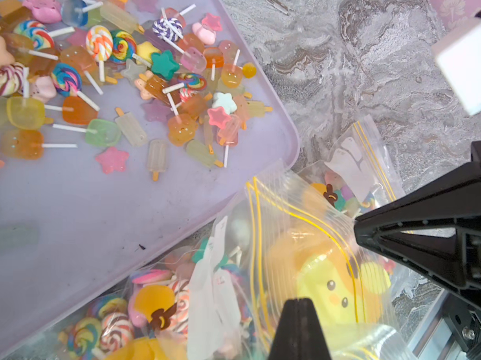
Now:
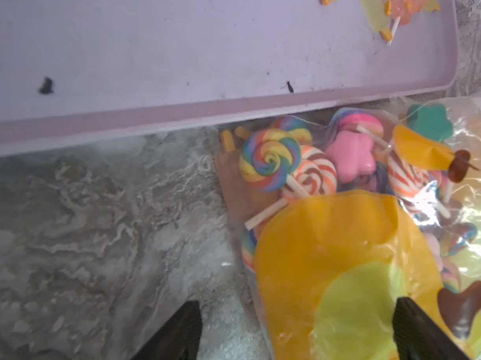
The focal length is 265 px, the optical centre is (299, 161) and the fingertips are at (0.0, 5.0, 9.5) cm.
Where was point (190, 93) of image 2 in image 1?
[72, 289]
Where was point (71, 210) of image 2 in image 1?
out of view
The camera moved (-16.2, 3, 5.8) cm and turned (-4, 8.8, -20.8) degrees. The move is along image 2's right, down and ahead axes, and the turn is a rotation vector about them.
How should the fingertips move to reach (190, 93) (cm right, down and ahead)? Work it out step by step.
Same point in image 1: (72, 289)
Lens distortion: small
Without the rotation = (72, 289) rotated by (4, -8.8, 20.8) degrees = (-38, 178)
Shift in x = -38 - 190 = -228 px
Pixels from centre = -38 - 299 = -337 px
Depth = (focal length * move right - pixels from centre * move ahead) / shift = (265 * (-16.2) - (-337) * 5.8) / (-228) = (-4293 - (-1954.6)) / (-228) = -2338.4 / (-228) = 10.3 cm
Right of the camera = (x - centre x) * depth / focal length = (190 - 299) * 10.3 / 265 = -4.2 cm
Down from the camera = (y - centre y) * depth / focal length = (93 - 161) * 10.3 / 265 = -2.6 cm
From the fingertips = (right, down, depth) - fingertips = (-4.2, -2.6, 10.3) - (0.0, 5.0, 9.5) = (-4.2, -7.6, 0.8) cm
Between the fingers? no
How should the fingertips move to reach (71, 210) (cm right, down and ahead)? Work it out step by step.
Same point in image 1: out of view, so can't triangulate
Estimated depth: about 8.4 cm
Right of the camera = (x - centre x) * depth / focal length = (71 - 299) * 8.4 / 265 = -7.2 cm
Down from the camera = (y - centre y) * depth / focal length = (210 - 161) * 8.4 / 265 = 1.6 cm
From the fingertips = (right, down, depth) - fingertips = (-7.2, 1.6, 8.4) - (0.0, 5.0, 9.5) = (-7.2, -3.4, -1.1) cm
Between the fingers? no
